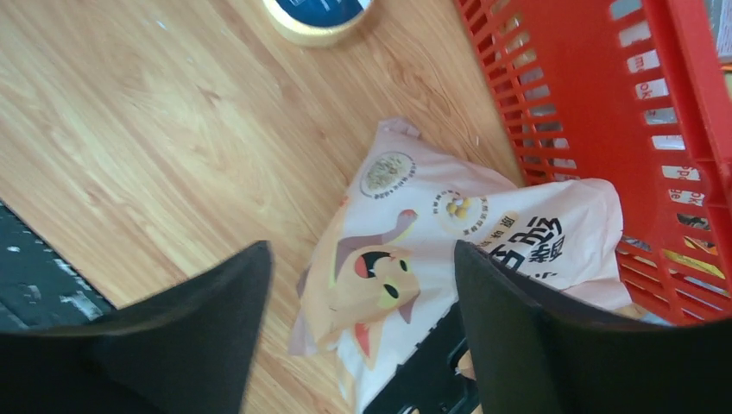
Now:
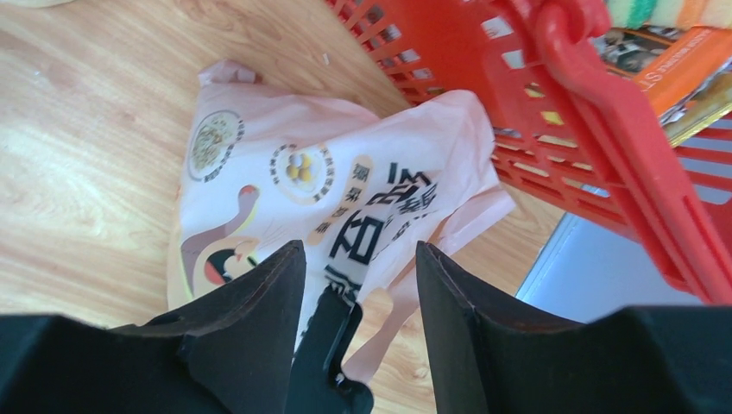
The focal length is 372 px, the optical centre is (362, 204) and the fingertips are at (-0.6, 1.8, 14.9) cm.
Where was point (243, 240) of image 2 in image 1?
[398, 249]
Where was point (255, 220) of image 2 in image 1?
[409, 236]
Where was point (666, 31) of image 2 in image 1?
out of view
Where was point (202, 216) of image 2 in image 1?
[364, 223]
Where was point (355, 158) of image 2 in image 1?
[505, 212]
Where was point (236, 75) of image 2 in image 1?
[406, 129]
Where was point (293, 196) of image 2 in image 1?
[446, 226]
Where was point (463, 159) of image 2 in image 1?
[591, 231]
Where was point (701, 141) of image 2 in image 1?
out of view
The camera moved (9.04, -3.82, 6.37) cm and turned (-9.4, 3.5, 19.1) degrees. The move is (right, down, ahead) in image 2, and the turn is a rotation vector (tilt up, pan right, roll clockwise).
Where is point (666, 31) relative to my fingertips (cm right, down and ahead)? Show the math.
In image 1: out of view, so can't triangulate
Depth by eye: about 22.9 cm
Right of the camera: about 19.0 cm
Down from the camera: about -10.8 cm
From the fingertips = (right, down, depth) - fingertips = (19.0, -10.8, 22.9) - (-0.6, 1.8, 14.9) = (19.6, -12.6, 8.0) cm
Between the fingers? no
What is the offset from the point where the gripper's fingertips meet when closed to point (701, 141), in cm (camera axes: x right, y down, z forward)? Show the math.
In image 1: out of view, so can't triangulate
Depth by eye: about 20.9 cm
Right of the camera: about 19.3 cm
Down from the camera: about -3.6 cm
From the fingertips = (right, down, depth) - fingertips = (19.3, -3.6, 20.9) - (-0.6, 1.8, 14.9) = (19.9, -5.4, 6.0) cm
Between the fingers? no
